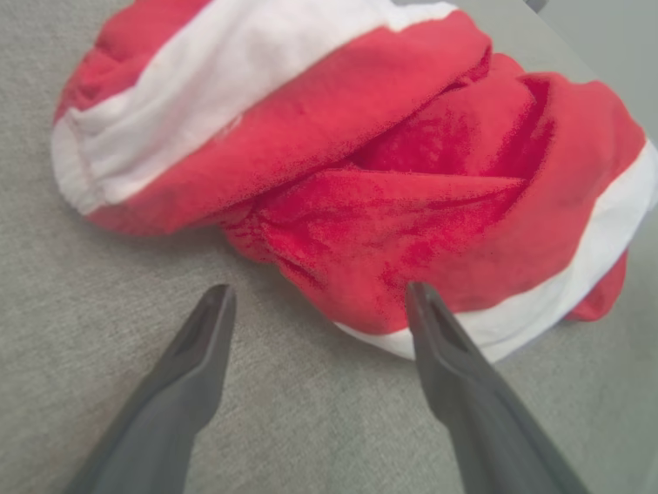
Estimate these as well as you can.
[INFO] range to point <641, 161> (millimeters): 164
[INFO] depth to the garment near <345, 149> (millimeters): 106
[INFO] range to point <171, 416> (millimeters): 68
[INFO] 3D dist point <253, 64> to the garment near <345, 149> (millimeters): 28
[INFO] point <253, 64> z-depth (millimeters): 95
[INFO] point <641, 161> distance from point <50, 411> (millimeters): 211
